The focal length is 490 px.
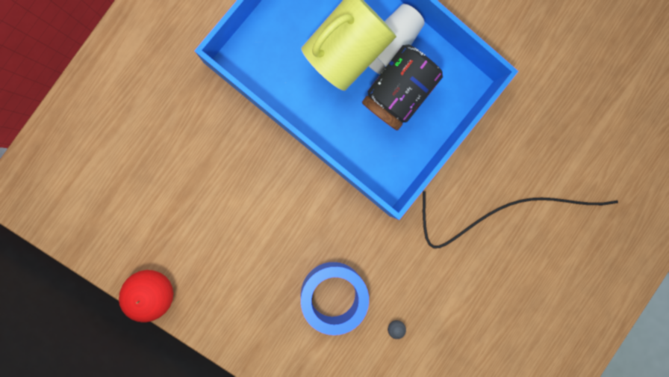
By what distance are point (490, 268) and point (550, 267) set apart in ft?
0.35

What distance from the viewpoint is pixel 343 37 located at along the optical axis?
2.218 feet

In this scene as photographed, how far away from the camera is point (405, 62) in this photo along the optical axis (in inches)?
27.85

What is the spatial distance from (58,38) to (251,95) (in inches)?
26.01

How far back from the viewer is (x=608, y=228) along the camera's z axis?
86.1cm

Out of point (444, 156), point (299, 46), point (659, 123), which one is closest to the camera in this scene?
point (444, 156)

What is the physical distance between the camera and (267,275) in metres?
0.81

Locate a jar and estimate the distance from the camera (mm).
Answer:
(402,86), 709 mm

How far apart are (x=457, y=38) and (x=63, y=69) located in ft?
3.15

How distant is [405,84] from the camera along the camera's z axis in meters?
0.71

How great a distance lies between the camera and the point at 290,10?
0.81 meters

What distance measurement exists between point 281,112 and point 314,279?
27.8 centimetres

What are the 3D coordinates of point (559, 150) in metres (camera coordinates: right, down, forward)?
(0.393, -0.066, 0.853)

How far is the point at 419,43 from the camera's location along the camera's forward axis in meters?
0.83

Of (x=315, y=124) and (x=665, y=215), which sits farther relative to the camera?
(x=665, y=215)

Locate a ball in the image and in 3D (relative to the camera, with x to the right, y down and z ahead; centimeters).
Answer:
[396,329], at (10.2, 23.1, 80.2)

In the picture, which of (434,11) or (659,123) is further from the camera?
(659,123)

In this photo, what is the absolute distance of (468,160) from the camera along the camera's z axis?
0.84 meters

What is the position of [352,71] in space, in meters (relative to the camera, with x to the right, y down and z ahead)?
(0.026, -0.168, 0.704)
